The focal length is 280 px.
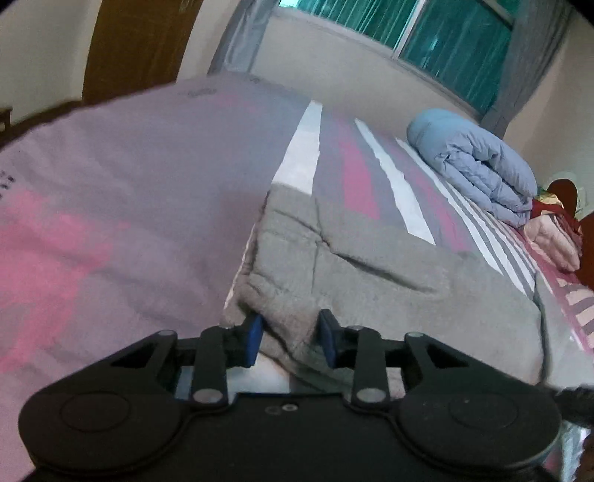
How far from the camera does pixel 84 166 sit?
0.696 ft

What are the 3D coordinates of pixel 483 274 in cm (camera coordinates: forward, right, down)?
(31.9, 27.1, 3.1)

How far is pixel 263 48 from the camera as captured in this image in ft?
4.261

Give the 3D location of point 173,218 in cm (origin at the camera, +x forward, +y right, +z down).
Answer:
(21.5, -9.8, -2.8)

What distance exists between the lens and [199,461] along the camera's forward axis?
39mm

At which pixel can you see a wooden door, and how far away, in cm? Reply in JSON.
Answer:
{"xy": [137, 44], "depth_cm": 118.3}

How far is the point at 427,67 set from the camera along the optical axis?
132.7 cm

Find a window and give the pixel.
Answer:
(427,33)

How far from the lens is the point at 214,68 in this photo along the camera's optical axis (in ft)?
4.125

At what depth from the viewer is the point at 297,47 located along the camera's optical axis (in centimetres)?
129.5

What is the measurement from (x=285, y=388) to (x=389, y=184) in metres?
0.471

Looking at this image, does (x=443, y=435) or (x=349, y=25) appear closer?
(x=443, y=435)

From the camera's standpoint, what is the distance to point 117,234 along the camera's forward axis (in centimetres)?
17.8

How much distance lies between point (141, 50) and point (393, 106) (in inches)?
65.58

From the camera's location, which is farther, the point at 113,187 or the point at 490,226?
the point at 490,226

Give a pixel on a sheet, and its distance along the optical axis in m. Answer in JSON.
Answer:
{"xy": [111, 222], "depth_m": 0.184}

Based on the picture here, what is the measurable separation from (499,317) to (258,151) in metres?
0.403

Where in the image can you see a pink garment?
(553, 237)

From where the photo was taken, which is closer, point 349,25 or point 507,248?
point 507,248

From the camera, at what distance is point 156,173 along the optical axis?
0.254 m

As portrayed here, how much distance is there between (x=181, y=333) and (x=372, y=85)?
174.8cm

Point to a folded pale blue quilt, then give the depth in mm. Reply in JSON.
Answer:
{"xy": [478, 166], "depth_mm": 804}
